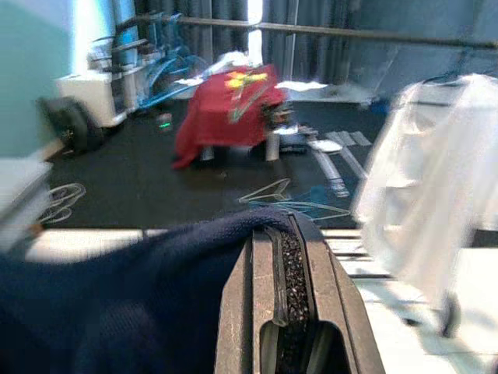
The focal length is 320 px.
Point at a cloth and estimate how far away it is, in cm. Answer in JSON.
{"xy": [426, 192], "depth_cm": 81.3}
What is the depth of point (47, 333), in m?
0.114
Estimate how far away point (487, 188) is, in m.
0.698
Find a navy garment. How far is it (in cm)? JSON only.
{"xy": [134, 309], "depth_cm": 10.2}
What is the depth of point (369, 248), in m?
1.009
